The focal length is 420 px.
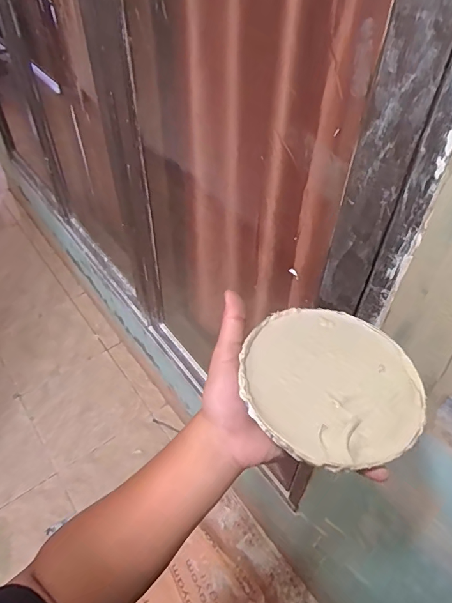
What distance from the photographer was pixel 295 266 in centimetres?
106.7

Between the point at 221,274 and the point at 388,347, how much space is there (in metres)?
1.013

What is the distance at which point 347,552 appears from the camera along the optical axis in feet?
3.048

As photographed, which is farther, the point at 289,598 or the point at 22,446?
the point at 22,446

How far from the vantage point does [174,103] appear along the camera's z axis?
1009 millimetres

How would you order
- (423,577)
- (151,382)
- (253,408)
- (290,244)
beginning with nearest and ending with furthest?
(253,408), (423,577), (290,244), (151,382)

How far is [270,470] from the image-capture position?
1.109 meters

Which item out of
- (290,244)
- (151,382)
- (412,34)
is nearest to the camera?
(412,34)

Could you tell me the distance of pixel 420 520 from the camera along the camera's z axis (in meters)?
0.652

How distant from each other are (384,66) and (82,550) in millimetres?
525

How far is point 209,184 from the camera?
3.837ft

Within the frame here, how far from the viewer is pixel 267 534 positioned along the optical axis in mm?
1359

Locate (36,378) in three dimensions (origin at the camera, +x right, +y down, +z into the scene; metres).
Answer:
(-0.754, 0.306, 1.667)

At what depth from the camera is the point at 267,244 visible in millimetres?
1018

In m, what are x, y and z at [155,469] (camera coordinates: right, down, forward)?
(-0.062, 0.147, 0.368)

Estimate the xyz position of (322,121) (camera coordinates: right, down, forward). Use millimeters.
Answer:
(189, -353, 825)

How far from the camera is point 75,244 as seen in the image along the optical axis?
1855 millimetres

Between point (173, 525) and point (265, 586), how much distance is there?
3.742 feet

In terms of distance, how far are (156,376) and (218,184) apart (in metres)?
0.779

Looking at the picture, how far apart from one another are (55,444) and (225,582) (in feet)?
2.456

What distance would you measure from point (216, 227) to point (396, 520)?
2.858 ft

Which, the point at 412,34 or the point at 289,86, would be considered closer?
the point at 412,34

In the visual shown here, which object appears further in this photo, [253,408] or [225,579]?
[225,579]
